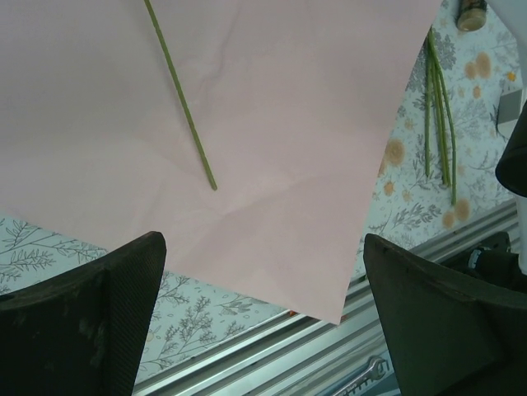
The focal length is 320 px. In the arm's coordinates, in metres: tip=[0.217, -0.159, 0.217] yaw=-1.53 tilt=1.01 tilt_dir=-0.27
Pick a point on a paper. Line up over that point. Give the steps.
Paper: at (293, 84)
Going straight down, the gripper lands at: (176, 228)
Gap right in the picture ≈ 0.136 m
Gap up in the picture ≈ 0.176 m
Picture right, in the arm's axes = (cos(yaw), sin(yaw)) = (cos(-1.53), sin(-1.53)) = (0.041, -0.999)
Picture up, in the arm's axes = (-sin(yaw), cos(yaw)) = (0.999, 0.041)
Move = gap right × picture right + gap up × picture up = 0.136 × (0.041, -0.999) + 0.176 × (0.999, 0.041) = (0.181, -0.129) m
New position = tip + move = (0.217, -0.159) + (0.181, -0.129) = (0.398, -0.288) m
Distance to move = √(0.181² + (-0.129)²) = 0.222 m
Lined up to begin with (within 0.02 m)? 0.222 ≥ 0.02, so no
